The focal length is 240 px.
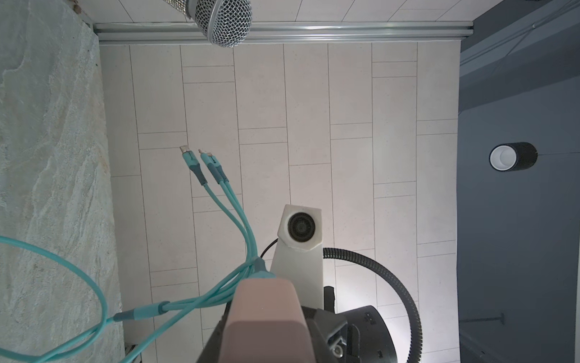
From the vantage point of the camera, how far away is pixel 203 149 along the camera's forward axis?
0.594 m

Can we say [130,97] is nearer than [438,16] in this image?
Yes

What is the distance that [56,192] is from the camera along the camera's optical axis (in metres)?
0.337

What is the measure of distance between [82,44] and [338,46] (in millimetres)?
577

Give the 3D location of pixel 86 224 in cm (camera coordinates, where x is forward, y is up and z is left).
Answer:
(40.1, -7.3, 37.3)

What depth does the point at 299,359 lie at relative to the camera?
0.205 ft

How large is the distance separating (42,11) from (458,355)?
4.029ft

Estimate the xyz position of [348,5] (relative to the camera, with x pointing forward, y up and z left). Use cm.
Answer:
(57.1, 36.9, -12.7)

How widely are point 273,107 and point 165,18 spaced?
0.986 feet

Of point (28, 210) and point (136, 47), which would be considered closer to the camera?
point (28, 210)

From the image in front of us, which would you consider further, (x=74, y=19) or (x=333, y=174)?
(x=333, y=174)

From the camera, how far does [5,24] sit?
27.9 centimetres

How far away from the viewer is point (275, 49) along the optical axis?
2.053 ft

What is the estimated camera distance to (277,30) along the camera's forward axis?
60.8cm

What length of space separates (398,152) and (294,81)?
1.118ft

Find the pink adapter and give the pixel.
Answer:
[264, 337]

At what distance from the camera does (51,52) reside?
0.352 m

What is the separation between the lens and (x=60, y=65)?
14.57 inches
